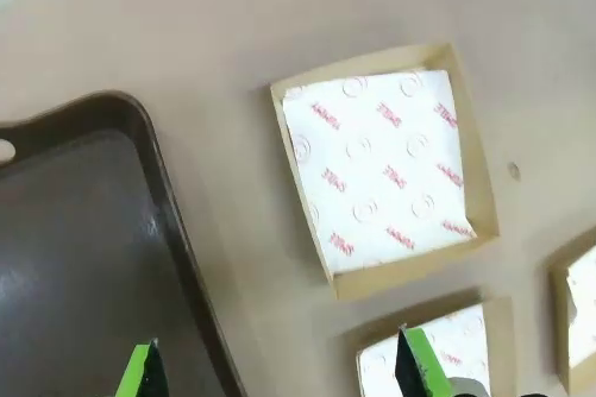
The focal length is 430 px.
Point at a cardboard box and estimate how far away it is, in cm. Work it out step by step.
Position in the image: (362, 282)
Endpoints: (357, 57), (423, 276)
Apparent size = √((423 - 357)² + (276 - 57)²) = 229 px
Physical size ≈ 15.5 cm
Distance = focal length · physical size / apparent size = 430 · 15.5 / 229 = 29.1 cm
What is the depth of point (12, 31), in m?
0.249
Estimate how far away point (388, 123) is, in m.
0.296
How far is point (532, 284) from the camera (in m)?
0.331
